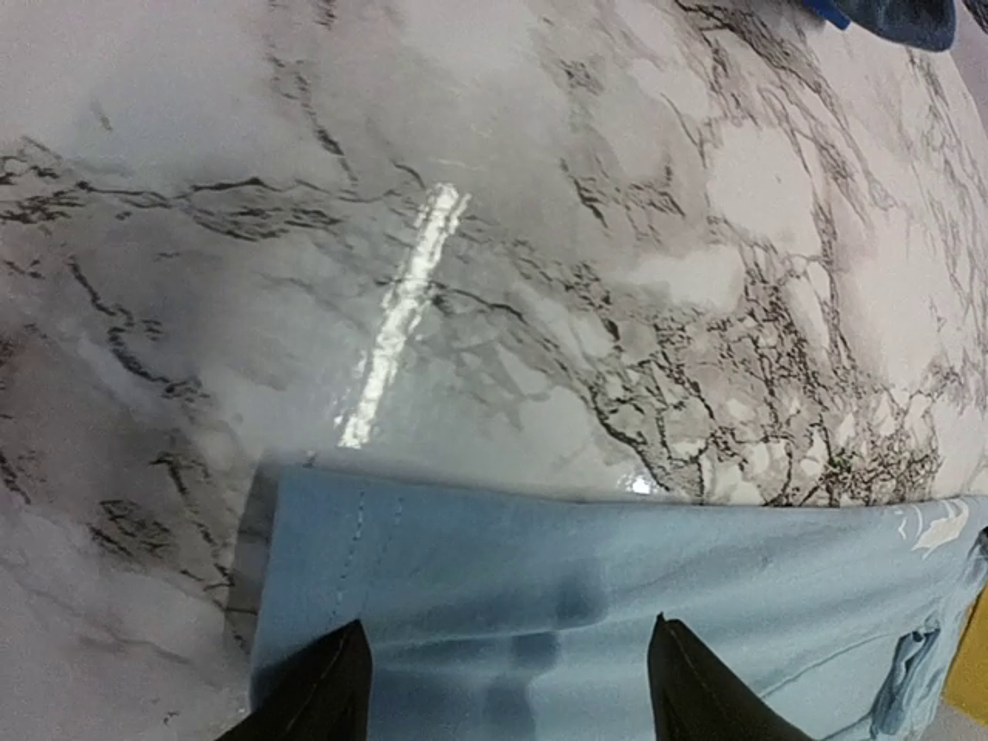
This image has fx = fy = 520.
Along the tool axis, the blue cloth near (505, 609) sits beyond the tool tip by 0.017 metres.
